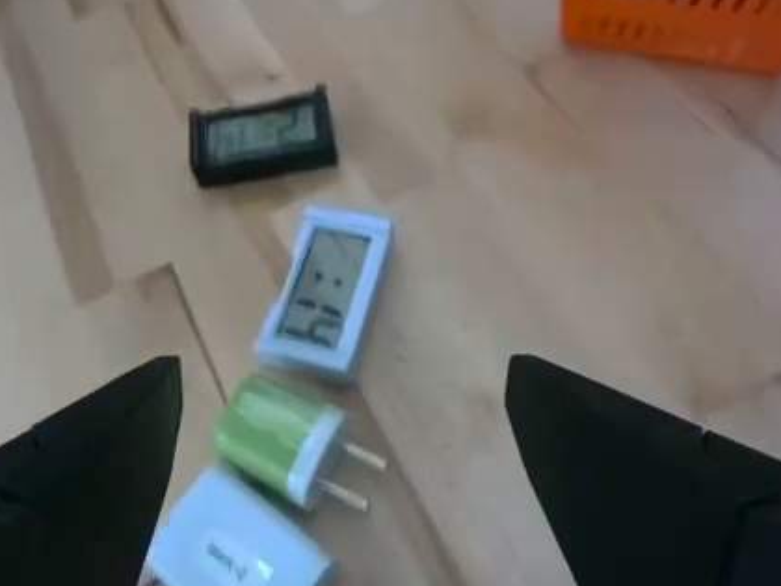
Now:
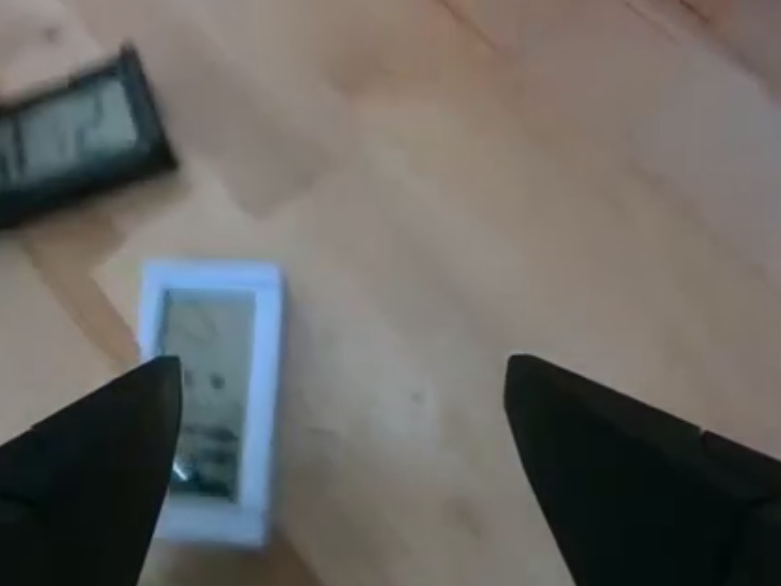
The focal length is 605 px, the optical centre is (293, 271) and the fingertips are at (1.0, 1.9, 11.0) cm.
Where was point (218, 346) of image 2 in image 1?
[342, 262]
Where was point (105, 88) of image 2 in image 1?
[301, 107]
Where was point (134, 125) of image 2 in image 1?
[315, 131]
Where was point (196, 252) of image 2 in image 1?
[338, 215]
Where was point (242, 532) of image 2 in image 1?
[333, 363]
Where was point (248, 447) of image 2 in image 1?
[347, 323]
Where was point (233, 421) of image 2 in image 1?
[342, 307]
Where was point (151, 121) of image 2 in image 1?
[326, 131]
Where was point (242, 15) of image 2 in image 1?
[397, 79]
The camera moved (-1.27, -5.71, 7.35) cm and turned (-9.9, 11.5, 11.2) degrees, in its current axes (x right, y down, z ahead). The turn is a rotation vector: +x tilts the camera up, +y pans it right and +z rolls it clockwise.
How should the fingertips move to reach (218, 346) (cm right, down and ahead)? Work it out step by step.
Match in image 1: (342, 262)
Lens distortion: small
Without the rotation = (342, 262) rotated by (9.9, -11.5, -11.2) degrees = (207, 159)
Shift in y = 159 - 346 = -187 px
Pixels from centre = 159 - 271 = -112 px
Depth = (focal length * move down - pixels from centre * move ahead) / shift = (605 * (-5.71) - (-112) * 7.35) / (-187) = (-3454.55 - (-823.2)) / (-187) = -2631.35 / (-187) = 14.1 cm
Right of the camera = (x - centre x) * depth / focal length = (218 - 293) * 14.1 / 605 = -1.7 cm
Down from the camera = (y - centre y) * depth / focal length = (346 - 271) * 14.1 / 605 = 1.7 cm
From the fingertips = (right, down, depth) - fingertips = (-1.7, 1.7, 14.1) - (1.0, 1.9, 11.0) = (-2.7, -0.2, 3.1) cm
Between the fingers? no
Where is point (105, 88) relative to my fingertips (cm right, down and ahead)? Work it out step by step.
Match in image 1: (301, 107)
Lens distortion: small
Without the rotation = (301, 107) rotated by (9.9, -11.5, -11.2) degrees = (129, -3)
Shift in y = -3 - 88 = -91 px
Pixels from centre = -3 - 271 = -274 px
Depth = (focal length * move down - pixels from centre * move ahead) / shift = (605 * (-5.71) - (-274) * 7.35) / (-91) = (-3454.55 - (-2013.9)) / (-91) = -1440.65 / (-91) = 15.8 cm
Right of the camera = (x - centre x) * depth / focal length = (105 - 293) * 15.8 / 605 = -4.9 cm
Down from the camera = (y - centre y) * depth / focal length = (88 - 271) * 15.8 / 605 = -4.8 cm
From the fingertips = (right, down, depth) - fingertips = (-4.9, -4.8, 15.8) - (1.0, 1.9, 11.0) = (-5.9, -6.7, 4.8) cm
Between the fingers? no
